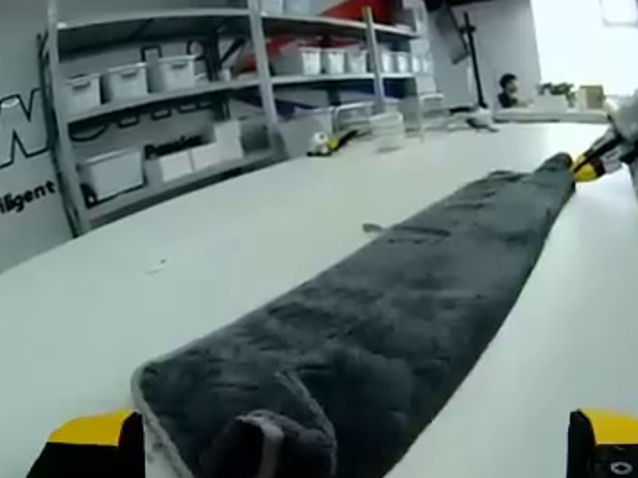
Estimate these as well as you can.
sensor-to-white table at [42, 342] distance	0.3 meters
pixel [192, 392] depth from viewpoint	0.2 meters
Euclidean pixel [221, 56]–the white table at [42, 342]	3.2 meters
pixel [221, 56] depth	3.0 meters
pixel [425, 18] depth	4.6 meters
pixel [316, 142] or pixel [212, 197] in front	pixel [212, 197]
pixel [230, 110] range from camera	3.1 meters
